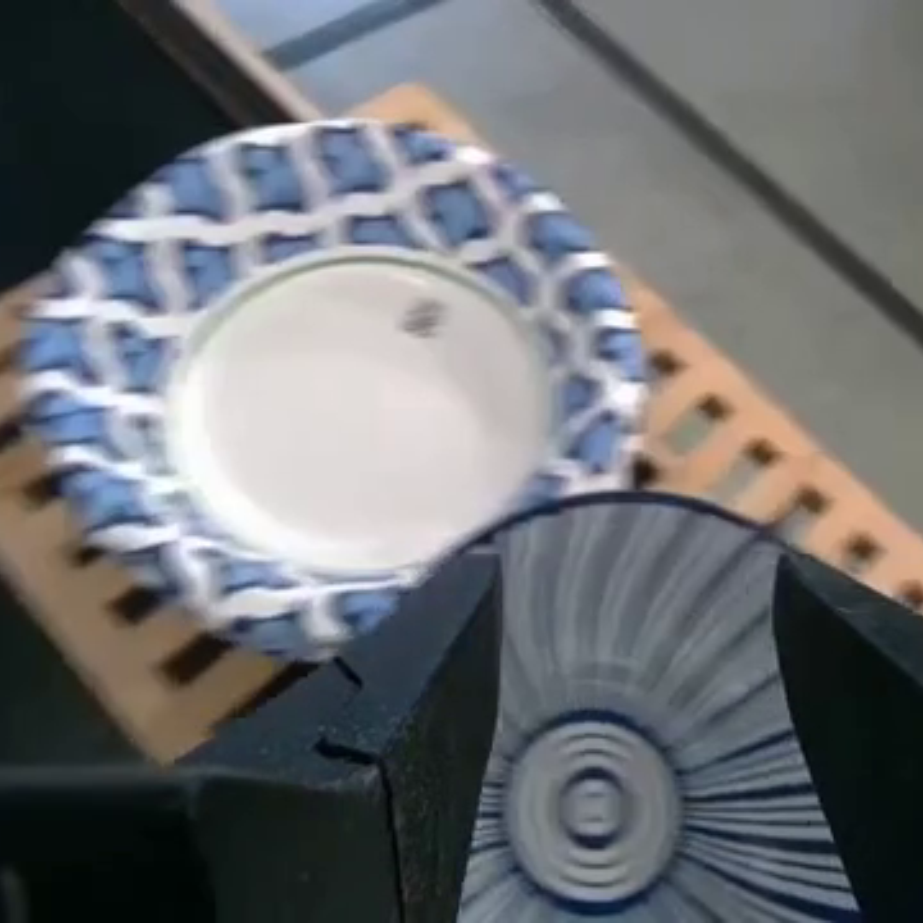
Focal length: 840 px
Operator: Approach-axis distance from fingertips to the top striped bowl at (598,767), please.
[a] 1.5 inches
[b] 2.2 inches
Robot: b
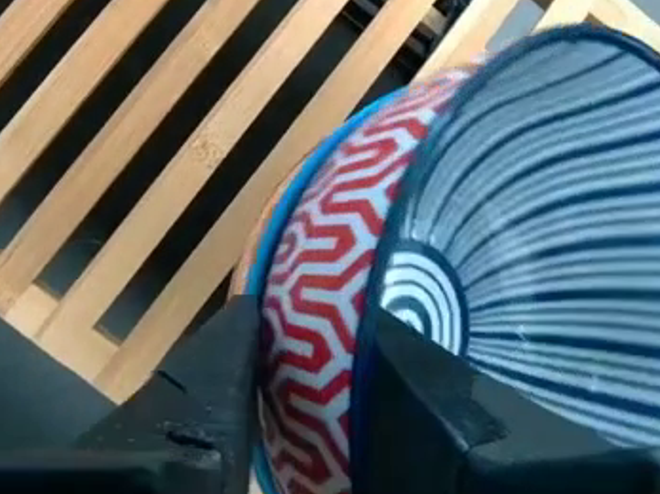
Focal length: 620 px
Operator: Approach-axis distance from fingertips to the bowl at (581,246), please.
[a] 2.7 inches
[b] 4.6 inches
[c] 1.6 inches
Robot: c
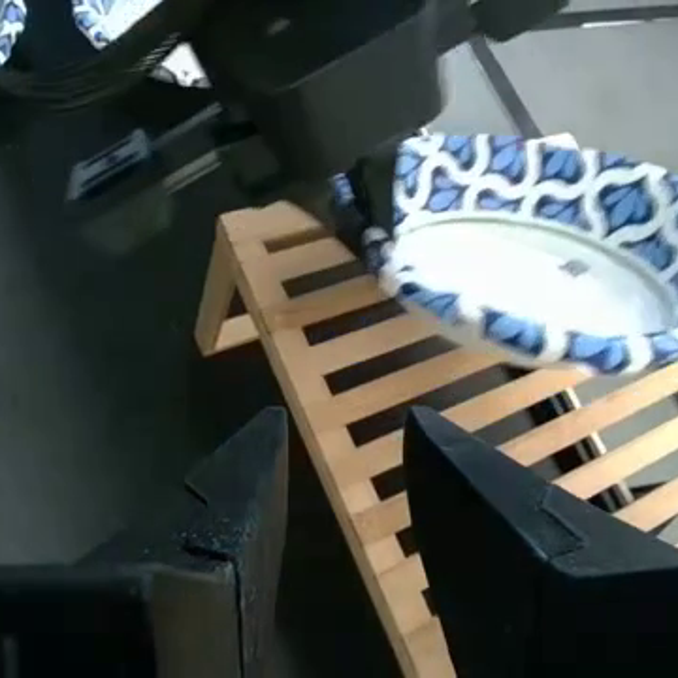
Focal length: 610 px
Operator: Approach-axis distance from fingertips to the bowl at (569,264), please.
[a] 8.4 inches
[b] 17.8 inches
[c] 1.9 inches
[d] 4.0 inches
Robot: a
